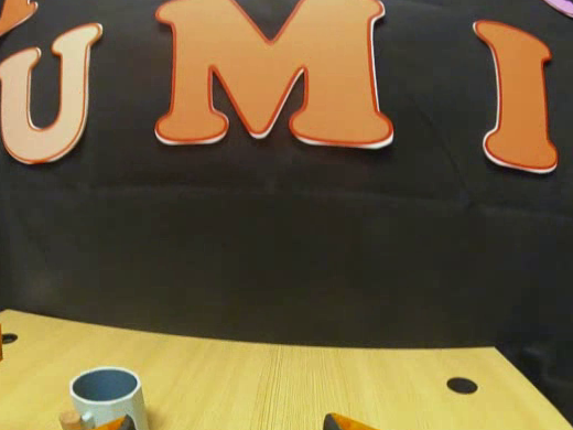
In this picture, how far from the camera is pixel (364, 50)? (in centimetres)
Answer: 45.9 centimetres.
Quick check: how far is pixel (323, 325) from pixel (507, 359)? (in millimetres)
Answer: 382 millimetres.
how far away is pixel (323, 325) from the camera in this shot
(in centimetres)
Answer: 55.1 centimetres.
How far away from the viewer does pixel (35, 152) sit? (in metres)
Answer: 0.547 metres.
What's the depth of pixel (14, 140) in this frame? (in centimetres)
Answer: 54.7 centimetres.
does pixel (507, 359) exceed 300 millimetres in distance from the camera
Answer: Yes.
